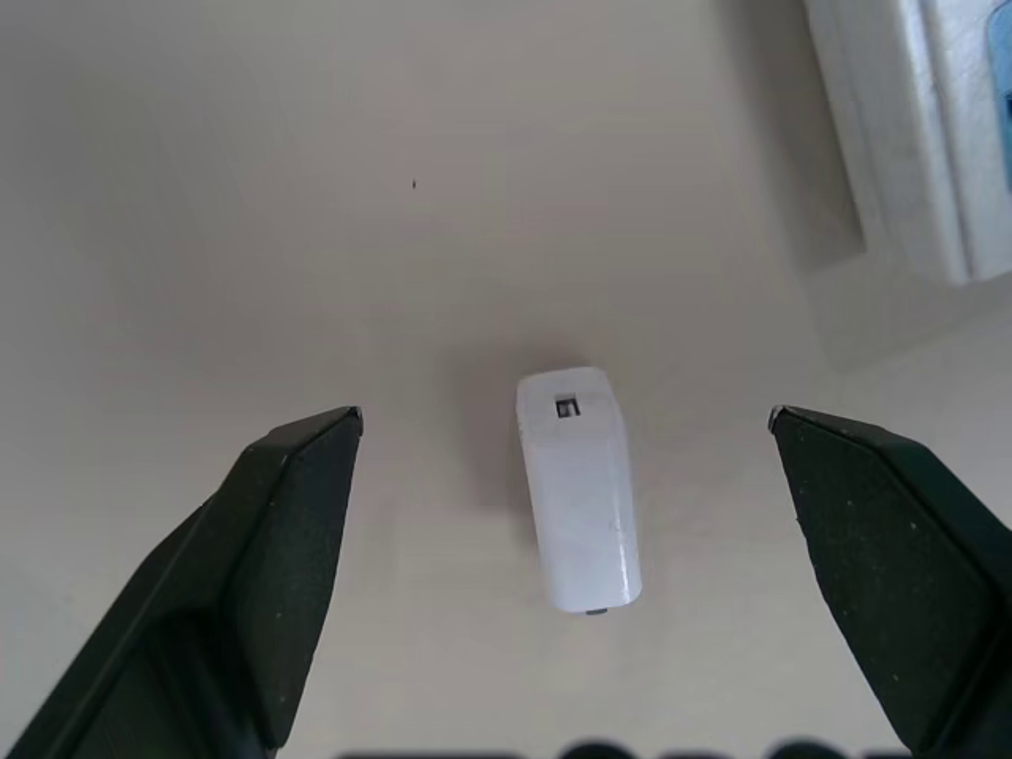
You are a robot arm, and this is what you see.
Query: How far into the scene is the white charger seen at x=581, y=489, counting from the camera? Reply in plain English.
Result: Relative to the camera, the white charger seen at x=581, y=489 sits at a depth of 13.6 centimeters.
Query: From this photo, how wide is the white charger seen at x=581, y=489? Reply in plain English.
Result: Edge to edge, the white charger seen at x=581, y=489 spans 2.2 centimeters.
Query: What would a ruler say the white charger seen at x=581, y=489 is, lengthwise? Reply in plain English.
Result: The longest measurement of the white charger seen at x=581, y=489 is around 5.7 centimeters.
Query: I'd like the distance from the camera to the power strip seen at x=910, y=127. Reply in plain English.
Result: The distance between the camera and the power strip seen at x=910, y=127 comes out to 11.1 centimeters.
